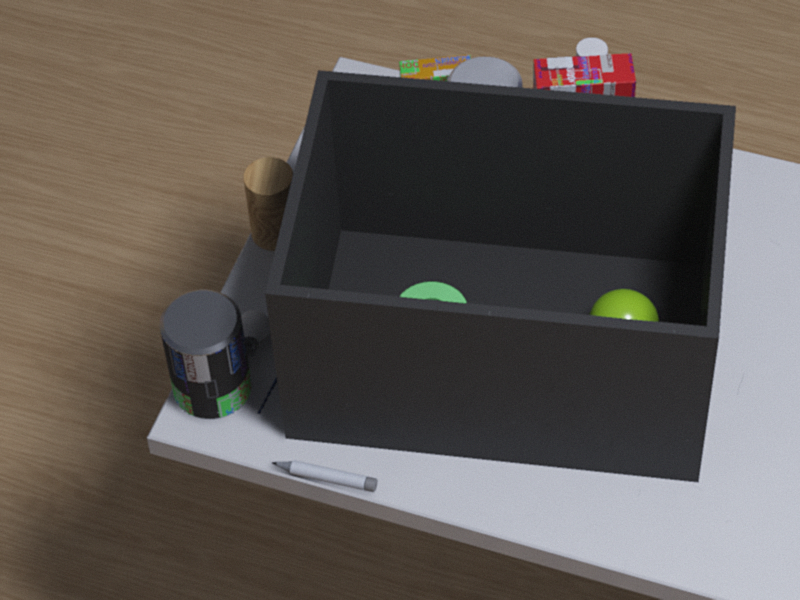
Let me know the depth of the marker at 329,475.
a. 191 cm b. 315 cm
a
What distance is the can at 206,354 from the camera at?
a. 681 cm b. 189 cm c. 358 cm d. 99 cm
b
Please verify whether the lens is less than 400 cm from the surface at 283,483.
a. Yes b. No
a
Please compare the surface at 630,333 and the cylinder at 267,198 and say which is nearer to the camera.
a. the cylinder at 267,198 b. the surface at 630,333
b
whats closer to the camera the surface at 559,214 or the surface at 220,559
a. the surface at 220,559 b. the surface at 559,214
b
Depth reading at the surface at 573,177?
a. 198 cm b. 111 cm
a
Along the viewing direction, how far away is the surface at 531,268?
a. 105 cm b. 206 cm
b
Tell me the distance from the viewpoint to the surface at 194,406.
a. 370 cm b. 195 cm c. 54 cm d. 103 cm
b
